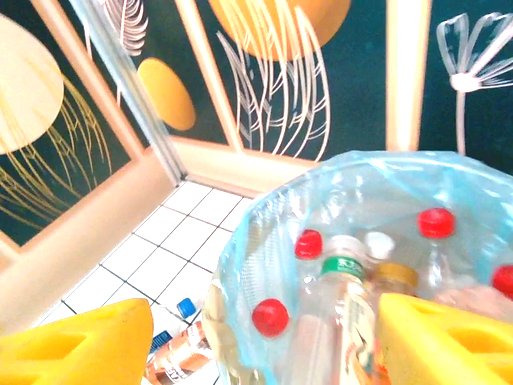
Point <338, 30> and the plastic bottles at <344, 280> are 32 cm apart.
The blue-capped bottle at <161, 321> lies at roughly 54 cm from the camera.
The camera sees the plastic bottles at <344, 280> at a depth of 28 cm.
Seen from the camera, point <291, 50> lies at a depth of 47 cm.
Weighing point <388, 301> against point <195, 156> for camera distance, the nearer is point <388, 301>.
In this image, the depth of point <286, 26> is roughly 45 cm.
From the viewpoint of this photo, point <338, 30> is 41 cm away.
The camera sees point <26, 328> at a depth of 64 cm.
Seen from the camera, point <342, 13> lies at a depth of 40 cm.
